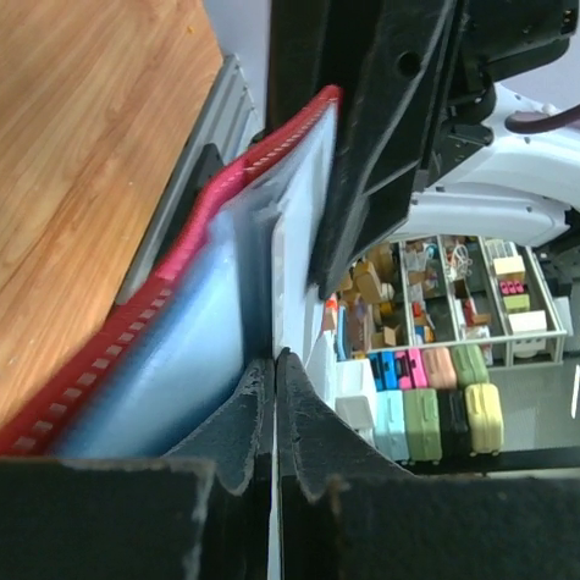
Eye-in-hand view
Question: how far is the hand from the red stitched cover at pixel (72, 379) at the finger tips
Answer: 0.074 m.

